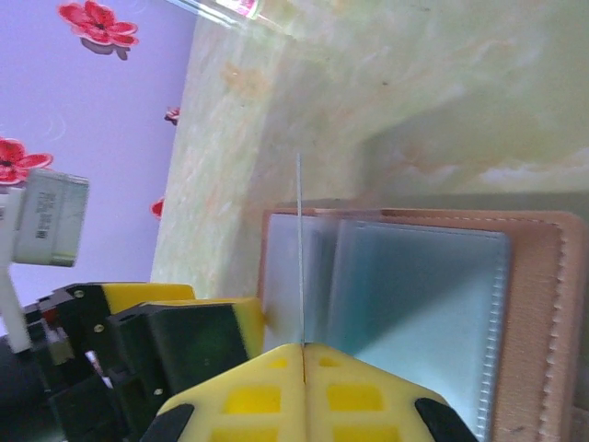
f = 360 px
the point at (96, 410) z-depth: 0.138 m
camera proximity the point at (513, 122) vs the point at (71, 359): The point at (513, 122)
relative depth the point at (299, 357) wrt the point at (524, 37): -0.020 m
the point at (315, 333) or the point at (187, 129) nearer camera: The point at (315, 333)
